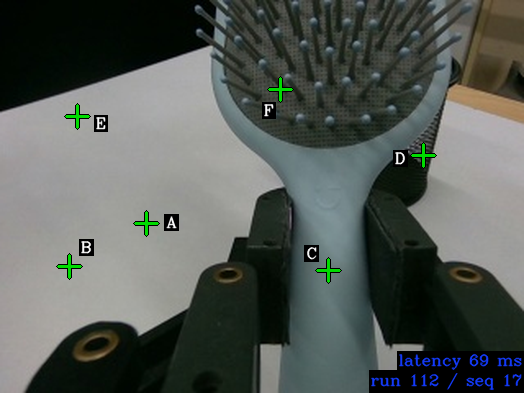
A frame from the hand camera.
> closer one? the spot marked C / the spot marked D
spot marked C
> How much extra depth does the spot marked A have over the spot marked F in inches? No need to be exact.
8
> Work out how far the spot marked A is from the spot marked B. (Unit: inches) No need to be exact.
2
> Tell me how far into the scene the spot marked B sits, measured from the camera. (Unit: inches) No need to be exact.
10
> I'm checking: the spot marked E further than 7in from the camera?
yes
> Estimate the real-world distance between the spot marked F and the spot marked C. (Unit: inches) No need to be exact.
2
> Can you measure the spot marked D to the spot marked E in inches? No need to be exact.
15
